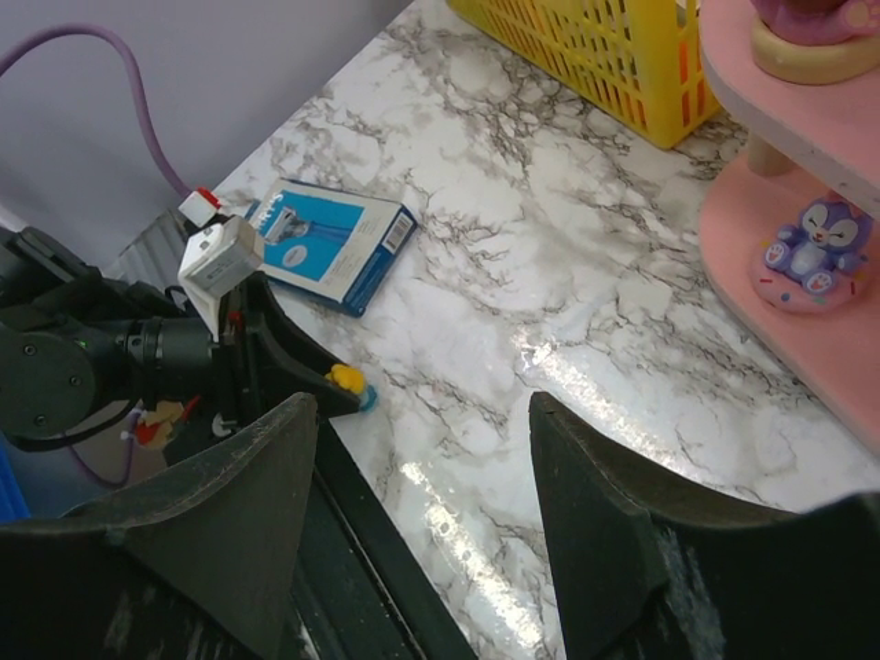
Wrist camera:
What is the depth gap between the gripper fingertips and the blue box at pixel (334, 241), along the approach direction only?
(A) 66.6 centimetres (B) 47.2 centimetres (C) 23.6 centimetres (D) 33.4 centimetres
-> D
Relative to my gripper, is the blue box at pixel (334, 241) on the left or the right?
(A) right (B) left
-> B
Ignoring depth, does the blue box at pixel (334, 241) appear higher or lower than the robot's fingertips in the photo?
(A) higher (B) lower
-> A
